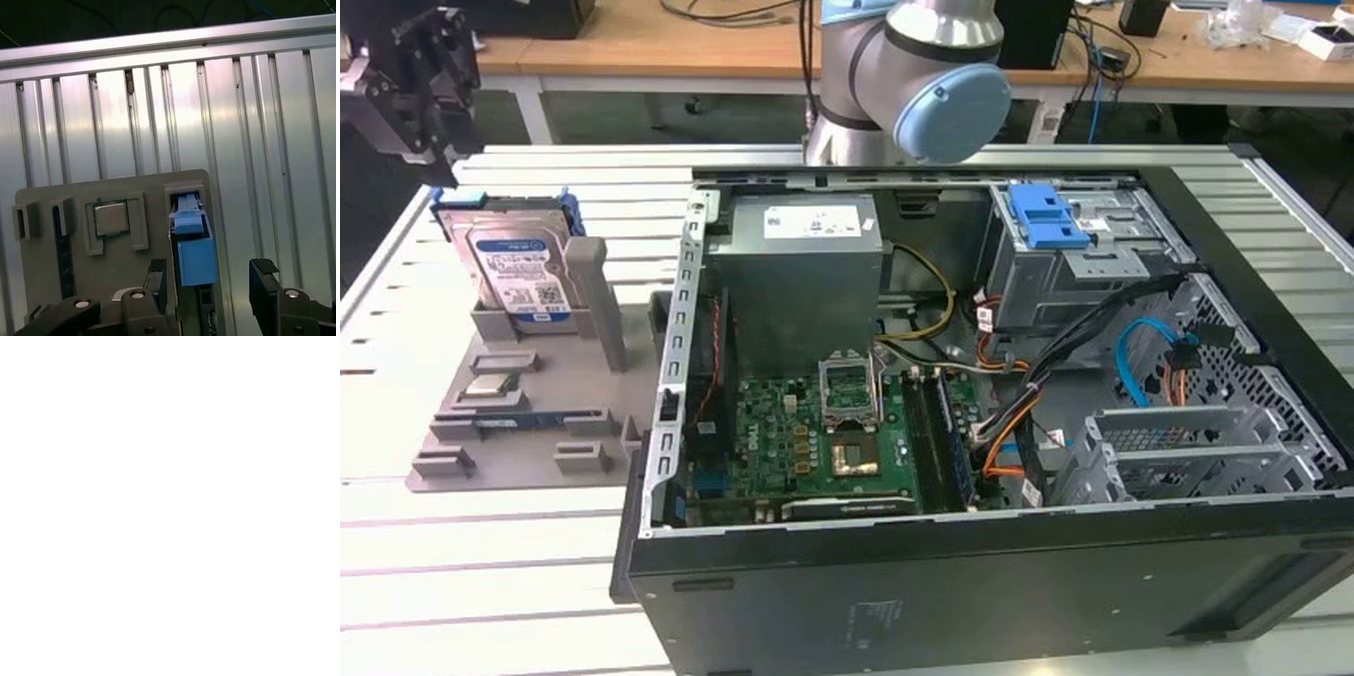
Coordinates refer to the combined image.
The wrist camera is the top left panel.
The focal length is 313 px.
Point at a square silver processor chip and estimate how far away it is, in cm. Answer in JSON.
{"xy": [112, 219], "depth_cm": 32.1}
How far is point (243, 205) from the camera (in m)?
0.34
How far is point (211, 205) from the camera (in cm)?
33.8
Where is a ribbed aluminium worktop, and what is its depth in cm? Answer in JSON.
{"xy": [317, 156], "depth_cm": 34.9}
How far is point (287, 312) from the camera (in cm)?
10.0
